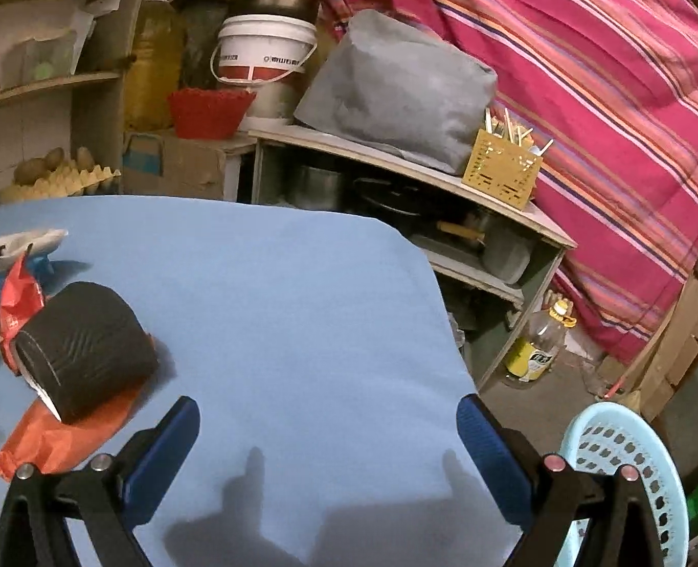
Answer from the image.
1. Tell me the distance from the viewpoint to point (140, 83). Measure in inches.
23.2
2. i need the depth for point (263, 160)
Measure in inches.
27.4
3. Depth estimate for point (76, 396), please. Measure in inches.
4.4
